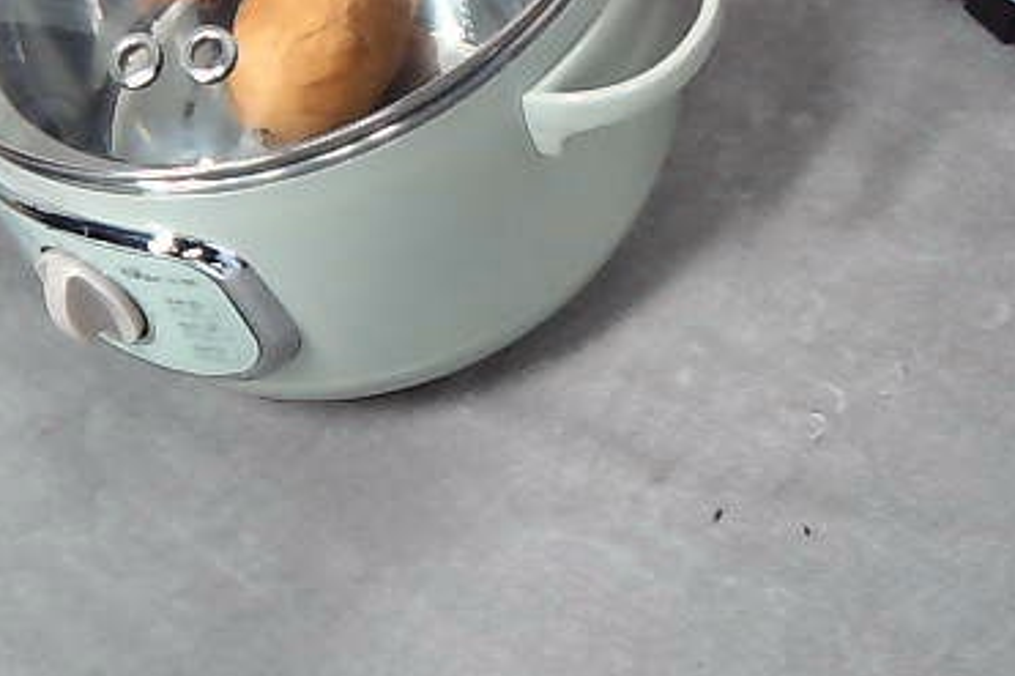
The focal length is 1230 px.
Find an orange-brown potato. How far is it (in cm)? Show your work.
Pixel: (326, 15)
Edges: (240, 15), (411, 37)
Size in pixels = sqrt((411 - 240)**2 + (37 - 15)**2) = 172 px
True size ~ 6.2 cm
Distance from the camera = focal length * true size / size in pixels = 1230 * 6.2 / 172 = 44.3 cm
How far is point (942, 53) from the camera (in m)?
0.478
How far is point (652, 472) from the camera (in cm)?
42.2
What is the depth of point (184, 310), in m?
0.385
